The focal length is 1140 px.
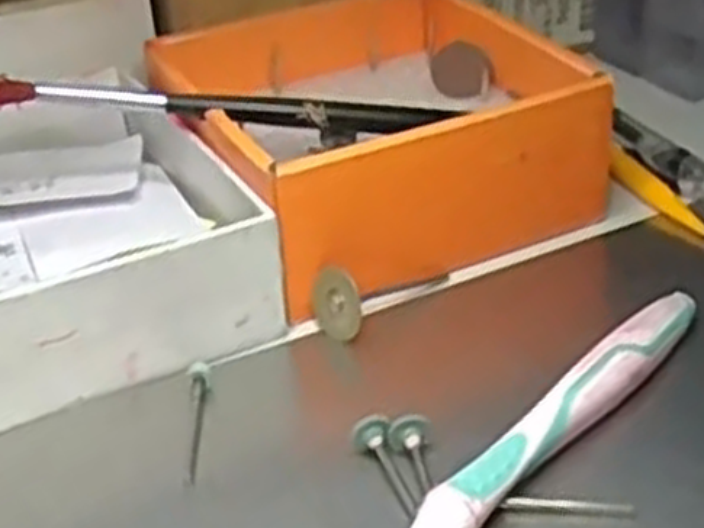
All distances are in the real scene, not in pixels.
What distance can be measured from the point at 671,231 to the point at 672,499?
0.433 ft

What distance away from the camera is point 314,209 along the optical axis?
32.2 centimetres

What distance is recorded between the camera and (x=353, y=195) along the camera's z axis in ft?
1.069

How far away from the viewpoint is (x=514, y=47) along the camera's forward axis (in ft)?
1.298

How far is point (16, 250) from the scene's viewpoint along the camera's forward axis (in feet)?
1.123

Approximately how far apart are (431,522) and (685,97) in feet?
0.886

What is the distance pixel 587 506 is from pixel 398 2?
243 mm

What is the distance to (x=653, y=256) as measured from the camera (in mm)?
374

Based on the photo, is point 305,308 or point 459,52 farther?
point 459,52

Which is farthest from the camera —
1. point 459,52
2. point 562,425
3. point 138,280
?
point 459,52

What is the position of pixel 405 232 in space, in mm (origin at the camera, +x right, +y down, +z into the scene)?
(16, -9, 342)

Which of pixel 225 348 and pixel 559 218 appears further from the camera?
pixel 559 218

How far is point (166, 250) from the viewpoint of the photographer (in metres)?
0.306

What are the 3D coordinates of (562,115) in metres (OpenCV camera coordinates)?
(0.065, -0.046, 0.350)

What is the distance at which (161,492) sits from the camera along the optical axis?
279 mm

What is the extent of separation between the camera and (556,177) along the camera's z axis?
362 millimetres

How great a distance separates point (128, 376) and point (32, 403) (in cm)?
2.6

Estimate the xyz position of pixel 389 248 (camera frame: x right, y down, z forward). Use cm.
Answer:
(1.1, -0.5, 34.3)

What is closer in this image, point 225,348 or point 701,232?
point 225,348

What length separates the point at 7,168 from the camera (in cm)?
38.9

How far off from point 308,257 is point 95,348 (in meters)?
0.065

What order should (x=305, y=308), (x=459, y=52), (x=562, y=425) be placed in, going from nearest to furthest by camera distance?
(x=562, y=425) → (x=305, y=308) → (x=459, y=52)

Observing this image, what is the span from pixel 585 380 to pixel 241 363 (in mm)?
102
